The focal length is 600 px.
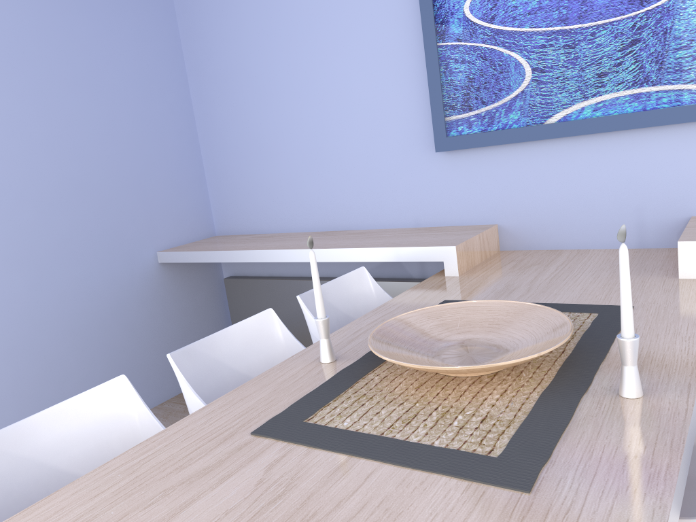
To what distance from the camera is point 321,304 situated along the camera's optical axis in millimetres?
1607

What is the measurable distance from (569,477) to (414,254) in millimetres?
1547

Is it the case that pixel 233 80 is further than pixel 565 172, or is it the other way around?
pixel 233 80

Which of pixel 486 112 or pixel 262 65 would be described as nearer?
pixel 486 112

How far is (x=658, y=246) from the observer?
7.79 feet

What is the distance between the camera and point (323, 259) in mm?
2738

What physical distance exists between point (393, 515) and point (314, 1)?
266 centimetres

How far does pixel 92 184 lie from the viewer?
10.1 feet

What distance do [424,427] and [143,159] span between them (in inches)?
104

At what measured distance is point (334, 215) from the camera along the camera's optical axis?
10.6ft

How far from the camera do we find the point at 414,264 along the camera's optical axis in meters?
3.01

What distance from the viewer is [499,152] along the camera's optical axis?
104 inches

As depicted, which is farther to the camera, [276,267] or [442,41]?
[276,267]

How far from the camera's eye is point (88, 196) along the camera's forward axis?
3055mm

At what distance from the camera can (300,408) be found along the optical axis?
1358 millimetres

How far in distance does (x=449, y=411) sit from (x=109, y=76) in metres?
2.72

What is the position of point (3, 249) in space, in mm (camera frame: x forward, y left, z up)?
(2712, 1552, 54)

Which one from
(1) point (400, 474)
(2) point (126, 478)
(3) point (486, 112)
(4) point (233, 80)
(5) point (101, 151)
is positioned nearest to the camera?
(1) point (400, 474)

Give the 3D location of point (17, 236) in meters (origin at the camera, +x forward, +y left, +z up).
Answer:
(2.76, 1.52, 0.11)

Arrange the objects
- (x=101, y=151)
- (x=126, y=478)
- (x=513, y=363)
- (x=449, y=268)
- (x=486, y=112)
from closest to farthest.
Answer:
(x=126, y=478), (x=513, y=363), (x=449, y=268), (x=486, y=112), (x=101, y=151)

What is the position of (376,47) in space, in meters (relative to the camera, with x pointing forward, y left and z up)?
(2.85, -0.13, 1.01)

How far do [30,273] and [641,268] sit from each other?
2.61 metres

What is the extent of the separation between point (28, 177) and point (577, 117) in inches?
95.8
